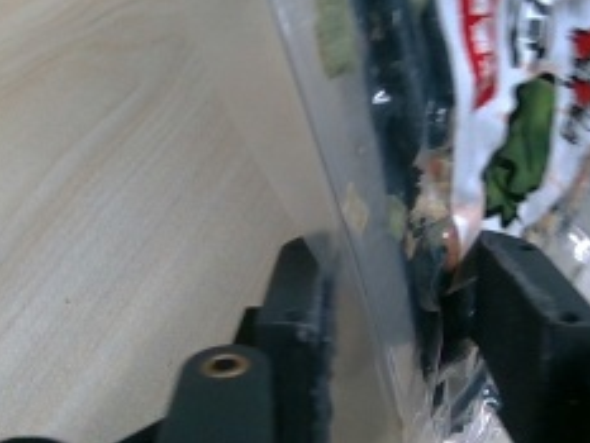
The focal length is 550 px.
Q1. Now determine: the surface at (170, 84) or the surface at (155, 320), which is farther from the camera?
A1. the surface at (170, 84)

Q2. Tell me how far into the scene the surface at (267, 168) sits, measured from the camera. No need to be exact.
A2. approx. 19 cm

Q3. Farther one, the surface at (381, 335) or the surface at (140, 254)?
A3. the surface at (140, 254)

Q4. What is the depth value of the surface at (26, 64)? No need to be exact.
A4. approx. 19 cm

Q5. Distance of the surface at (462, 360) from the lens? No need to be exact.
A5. approx. 10 cm

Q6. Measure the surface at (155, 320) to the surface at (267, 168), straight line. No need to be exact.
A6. approx. 6 cm

